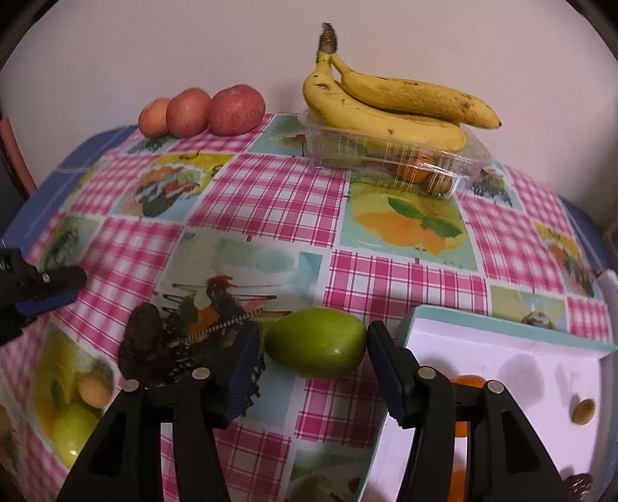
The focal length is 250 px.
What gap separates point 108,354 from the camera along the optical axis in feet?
0.40

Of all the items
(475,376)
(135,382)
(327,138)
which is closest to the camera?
(135,382)

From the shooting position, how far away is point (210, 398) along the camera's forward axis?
64 millimetres

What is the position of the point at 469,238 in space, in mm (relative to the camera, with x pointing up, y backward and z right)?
(12, -179, 138)

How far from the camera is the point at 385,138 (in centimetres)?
17.7

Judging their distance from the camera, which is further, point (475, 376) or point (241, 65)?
point (241, 65)

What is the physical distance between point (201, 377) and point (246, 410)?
0.203 ft

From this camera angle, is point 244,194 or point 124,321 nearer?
point 124,321

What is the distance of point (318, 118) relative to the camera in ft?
0.63

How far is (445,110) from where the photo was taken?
0.613 ft

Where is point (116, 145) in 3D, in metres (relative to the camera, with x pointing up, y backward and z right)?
(0.204, -0.323, -0.359)

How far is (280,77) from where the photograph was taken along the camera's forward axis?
297 millimetres

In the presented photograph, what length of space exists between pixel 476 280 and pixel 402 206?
0.09 meters

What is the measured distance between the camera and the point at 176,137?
0.31 m

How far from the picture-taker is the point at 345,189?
0.700 ft

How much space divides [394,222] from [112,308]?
0.24 meters

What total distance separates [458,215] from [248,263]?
190 millimetres

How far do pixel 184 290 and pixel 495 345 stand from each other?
22.0 cm

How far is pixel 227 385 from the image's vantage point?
2.62 inches

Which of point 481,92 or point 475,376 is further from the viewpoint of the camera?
point 481,92

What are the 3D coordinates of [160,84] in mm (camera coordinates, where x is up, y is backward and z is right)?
(314, -316, -274)

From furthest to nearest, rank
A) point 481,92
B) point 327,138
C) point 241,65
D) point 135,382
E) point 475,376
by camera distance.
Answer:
point 241,65, point 481,92, point 327,138, point 475,376, point 135,382

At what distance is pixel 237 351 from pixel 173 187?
7.98 inches
